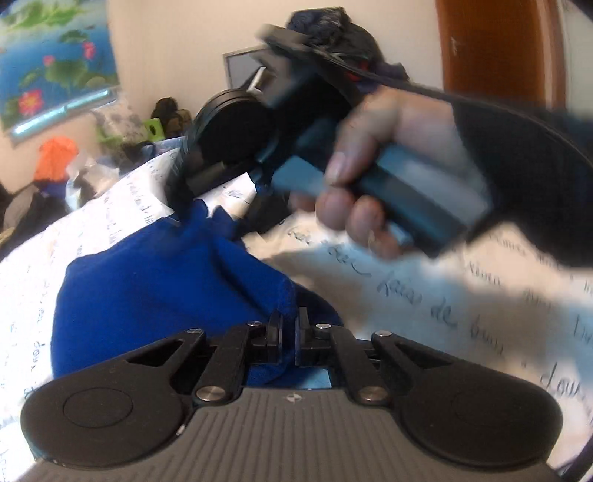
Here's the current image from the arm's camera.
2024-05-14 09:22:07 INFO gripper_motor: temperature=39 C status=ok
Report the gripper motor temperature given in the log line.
39 C
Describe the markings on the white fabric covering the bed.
It is covered with dark handwriting-style script.
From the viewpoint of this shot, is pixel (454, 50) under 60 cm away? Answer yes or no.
No.
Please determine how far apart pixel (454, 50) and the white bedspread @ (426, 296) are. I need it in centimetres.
Roughly 217.3 cm.
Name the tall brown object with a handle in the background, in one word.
Door
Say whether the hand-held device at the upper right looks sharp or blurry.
It looks blurry.
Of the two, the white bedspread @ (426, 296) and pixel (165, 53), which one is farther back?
Pixel (165, 53).
